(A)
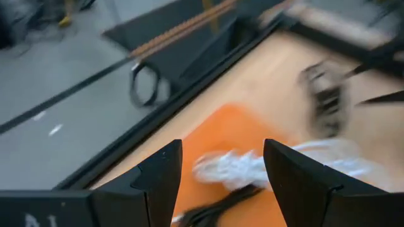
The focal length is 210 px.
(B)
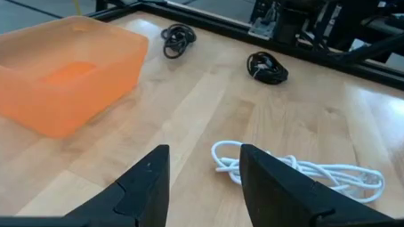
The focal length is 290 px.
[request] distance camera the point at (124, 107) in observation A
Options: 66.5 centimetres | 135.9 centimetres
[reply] 135.9 centimetres
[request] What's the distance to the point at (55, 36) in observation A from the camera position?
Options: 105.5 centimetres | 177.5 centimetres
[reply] 177.5 centimetres
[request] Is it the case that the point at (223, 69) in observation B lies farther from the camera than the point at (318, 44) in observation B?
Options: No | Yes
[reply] No
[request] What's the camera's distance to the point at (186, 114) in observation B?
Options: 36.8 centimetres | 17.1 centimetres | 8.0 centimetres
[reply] 36.8 centimetres
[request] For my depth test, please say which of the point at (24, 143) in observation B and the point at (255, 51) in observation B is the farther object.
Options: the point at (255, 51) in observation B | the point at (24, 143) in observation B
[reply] the point at (255, 51) in observation B
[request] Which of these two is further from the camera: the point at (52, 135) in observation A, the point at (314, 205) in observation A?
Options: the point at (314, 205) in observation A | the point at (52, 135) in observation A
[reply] the point at (52, 135) in observation A
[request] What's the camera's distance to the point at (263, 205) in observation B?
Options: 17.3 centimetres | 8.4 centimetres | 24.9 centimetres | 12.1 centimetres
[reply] 8.4 centimetres
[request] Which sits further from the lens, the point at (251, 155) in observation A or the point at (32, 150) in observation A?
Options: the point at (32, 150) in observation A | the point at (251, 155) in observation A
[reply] the point at (32, 150) in observation A
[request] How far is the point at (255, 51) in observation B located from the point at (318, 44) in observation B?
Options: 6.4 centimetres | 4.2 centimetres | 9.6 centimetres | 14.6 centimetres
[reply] 14.6 centimetres
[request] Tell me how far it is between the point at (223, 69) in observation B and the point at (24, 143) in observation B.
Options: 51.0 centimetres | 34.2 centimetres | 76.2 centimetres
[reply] 34.2 centimetres
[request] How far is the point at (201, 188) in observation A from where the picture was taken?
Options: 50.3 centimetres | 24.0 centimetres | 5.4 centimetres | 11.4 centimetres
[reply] 24.0 centimetres
